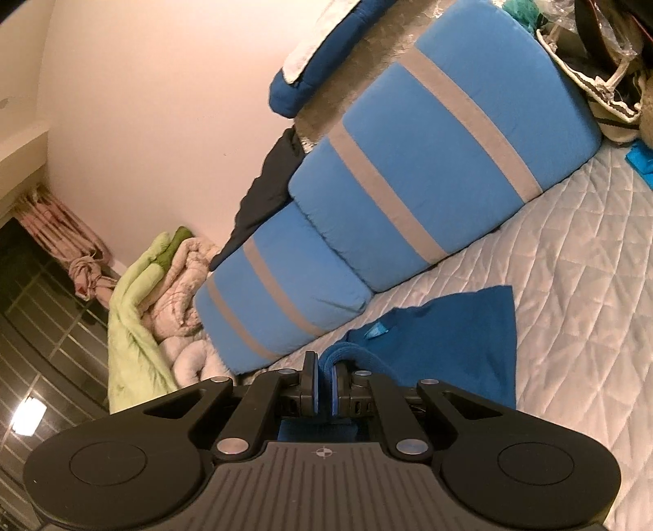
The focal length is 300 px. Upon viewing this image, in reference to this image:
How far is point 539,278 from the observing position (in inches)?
12.90

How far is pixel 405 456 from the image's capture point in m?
0.053

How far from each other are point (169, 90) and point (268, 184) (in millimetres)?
593

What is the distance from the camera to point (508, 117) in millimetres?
344

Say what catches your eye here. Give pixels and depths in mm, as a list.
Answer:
- bed (571,266): 282 mm

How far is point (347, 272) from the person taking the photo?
671 millimetres

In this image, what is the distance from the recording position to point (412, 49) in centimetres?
37.8

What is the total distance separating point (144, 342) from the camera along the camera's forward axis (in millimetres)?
818

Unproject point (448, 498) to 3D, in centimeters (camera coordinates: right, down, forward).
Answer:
(2.2, 3.7, 4.1)

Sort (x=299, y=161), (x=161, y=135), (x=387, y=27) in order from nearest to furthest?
(x=387, y=27) < (x=299, y=161) < (x=161, y=135)

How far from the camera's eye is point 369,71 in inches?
19.71

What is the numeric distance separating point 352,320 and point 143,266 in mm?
787

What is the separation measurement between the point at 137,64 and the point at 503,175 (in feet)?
3.935

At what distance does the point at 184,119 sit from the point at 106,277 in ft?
3.456

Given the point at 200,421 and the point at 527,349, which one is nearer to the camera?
the point at 200,421

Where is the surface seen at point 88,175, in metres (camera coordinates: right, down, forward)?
(-1.205, -0.564, 1.141)

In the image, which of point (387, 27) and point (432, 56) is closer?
point (432, 56)

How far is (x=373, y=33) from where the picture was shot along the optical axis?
437 millimetres
